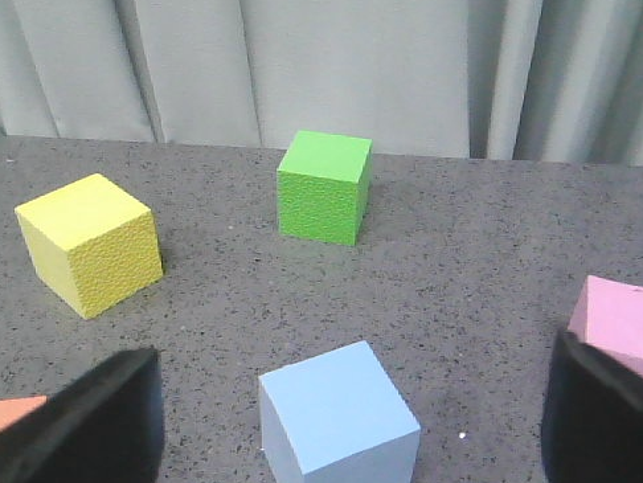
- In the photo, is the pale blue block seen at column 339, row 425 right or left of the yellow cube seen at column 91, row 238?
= right
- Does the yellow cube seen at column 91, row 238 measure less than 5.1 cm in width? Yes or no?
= no
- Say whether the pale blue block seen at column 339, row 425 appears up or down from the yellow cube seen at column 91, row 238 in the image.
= down
